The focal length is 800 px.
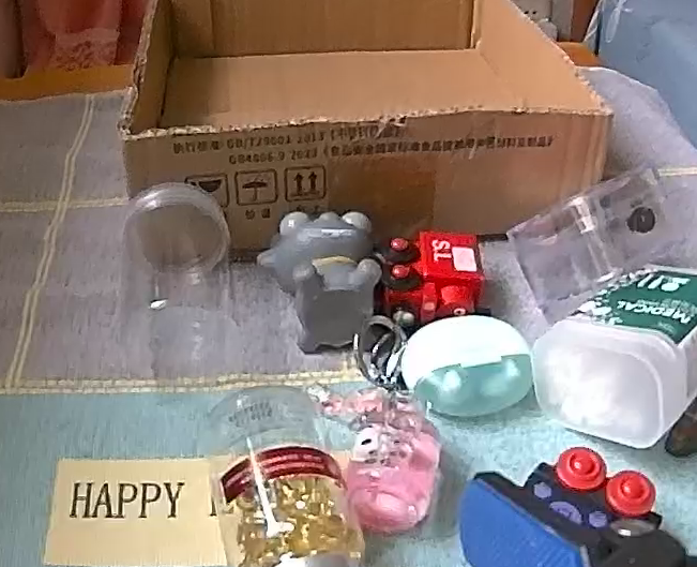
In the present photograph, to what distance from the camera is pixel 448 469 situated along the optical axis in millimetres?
315

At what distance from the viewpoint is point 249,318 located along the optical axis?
0.38m

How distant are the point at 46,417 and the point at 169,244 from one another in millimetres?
114

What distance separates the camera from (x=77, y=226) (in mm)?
435

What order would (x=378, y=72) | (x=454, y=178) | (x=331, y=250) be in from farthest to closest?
1. (x=378, y=72)
2. (x=454, y=178)
3. (x=331, y=250)

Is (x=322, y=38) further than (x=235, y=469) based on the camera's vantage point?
Yes

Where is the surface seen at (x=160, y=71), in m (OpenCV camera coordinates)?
(-0.121, -0.141, 0.504)

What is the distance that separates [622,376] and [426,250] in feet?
0.39

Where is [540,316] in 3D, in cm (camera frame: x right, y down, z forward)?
(9.6, 1.6, 39.1)

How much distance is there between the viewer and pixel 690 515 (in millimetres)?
298

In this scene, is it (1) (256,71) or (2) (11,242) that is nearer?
(2) (11,242)

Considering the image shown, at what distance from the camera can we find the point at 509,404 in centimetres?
33.4

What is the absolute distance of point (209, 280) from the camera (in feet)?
1.32

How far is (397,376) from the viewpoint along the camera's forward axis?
0.34m

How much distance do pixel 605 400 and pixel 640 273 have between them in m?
0.07

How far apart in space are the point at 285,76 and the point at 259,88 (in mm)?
28

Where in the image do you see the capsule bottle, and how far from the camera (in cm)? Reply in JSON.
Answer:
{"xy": [298, 535], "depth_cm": 24.6}

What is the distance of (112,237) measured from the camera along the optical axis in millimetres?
429
